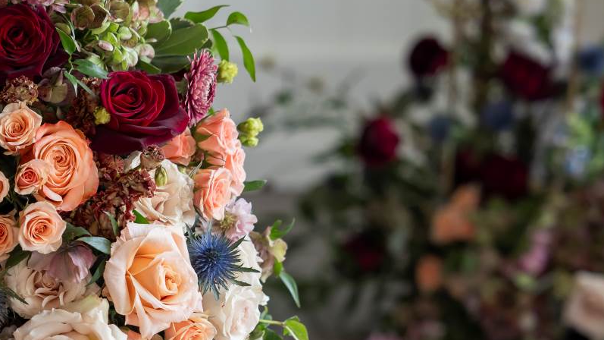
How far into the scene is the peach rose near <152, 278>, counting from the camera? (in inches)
66.0 in.
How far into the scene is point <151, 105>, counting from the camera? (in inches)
66.0 in.
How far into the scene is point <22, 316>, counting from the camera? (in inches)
68.3 in.
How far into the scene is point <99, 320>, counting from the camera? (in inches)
65.5 in.
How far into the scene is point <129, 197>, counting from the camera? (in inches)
67.2 in.
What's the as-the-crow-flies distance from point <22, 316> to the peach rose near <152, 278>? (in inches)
4.5 in.
